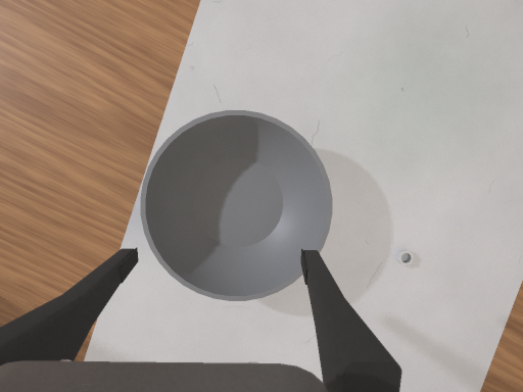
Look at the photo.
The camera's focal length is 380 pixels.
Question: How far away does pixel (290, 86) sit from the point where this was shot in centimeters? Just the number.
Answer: 25.7

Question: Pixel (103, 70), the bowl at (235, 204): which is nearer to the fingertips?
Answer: bowl at (235, 204)

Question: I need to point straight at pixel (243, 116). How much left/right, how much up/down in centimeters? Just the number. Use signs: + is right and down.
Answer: [+0.6, -5.1]

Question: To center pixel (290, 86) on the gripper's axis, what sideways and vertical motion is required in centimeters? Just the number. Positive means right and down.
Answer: [+3.6, -6.9]

